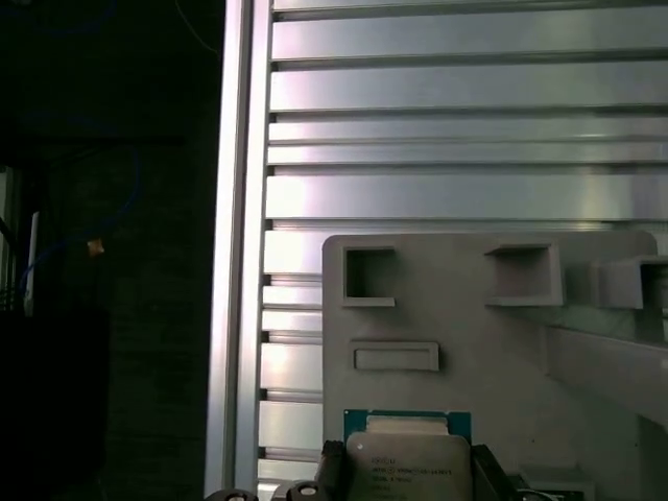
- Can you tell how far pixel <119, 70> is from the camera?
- about 130.0 centimeters
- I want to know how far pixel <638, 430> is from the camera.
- about 27.4 centimeters
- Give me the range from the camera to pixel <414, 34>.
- about 29.4 centimeters
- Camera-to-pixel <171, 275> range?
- about 124.9 centimeters
